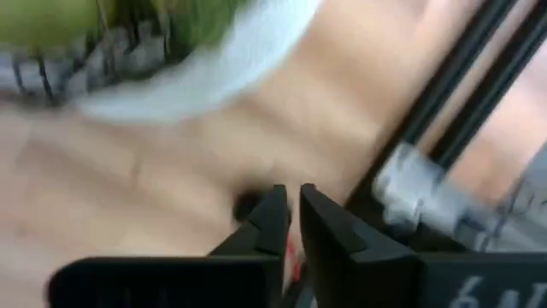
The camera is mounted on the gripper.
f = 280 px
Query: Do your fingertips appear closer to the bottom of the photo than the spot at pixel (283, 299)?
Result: No.
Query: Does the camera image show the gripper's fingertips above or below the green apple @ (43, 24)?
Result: In the camera image, the gripper's fingertips are below the green apple @ (43, 24).
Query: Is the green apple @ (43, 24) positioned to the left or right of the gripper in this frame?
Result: Left, no doubt.
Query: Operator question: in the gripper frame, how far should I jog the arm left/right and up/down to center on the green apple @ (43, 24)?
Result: It's 0.141 meters to the left and 0.068 meters up in the gripper's frame.
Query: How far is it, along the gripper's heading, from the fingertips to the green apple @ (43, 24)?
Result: Approximately 0.075 meters.
